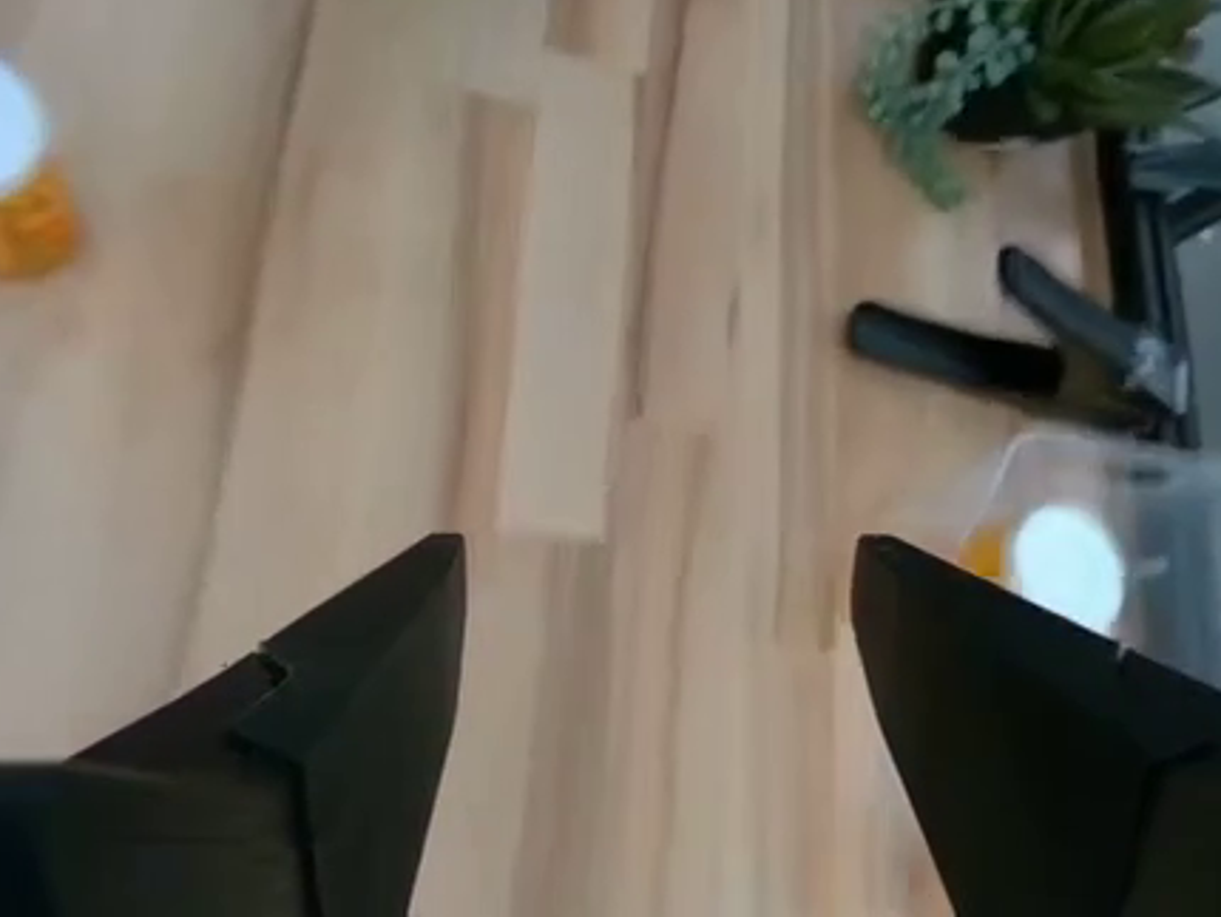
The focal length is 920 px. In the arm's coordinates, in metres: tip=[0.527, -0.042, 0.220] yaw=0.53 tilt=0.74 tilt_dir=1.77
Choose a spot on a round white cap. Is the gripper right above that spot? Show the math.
Round white cap: pixel (1066, 552)
Going straight down, the gripper lands at: (434, 670)
Error right in the image ≈ 0.199 m
Error up in the image ≈ 0.037 m
Image right, in the arm's axes = (cos(yaw), sin(yaw)) = (cos(0.53), sin(0.53)) = (0.863, 0.506)
Image up, in the arm's axes = (-sin(yaw), cos(yaw)) = (-0.506, 0.863)
Move = error right · image right + error up · image up = 0.199 · (0.863, 0.506) + 0.037 · (-0.506, 0.863) = (0.153, 0.133) m
New position = tip + move = (0.527, -0.042) + (0.153, 0.133) = (0.680, 0.091) m
Length of the move = √(0.153² + 0.133²) = 0.203 m
Lined up (within 0.02 m)? 0.203 ≥ 0.02, so no
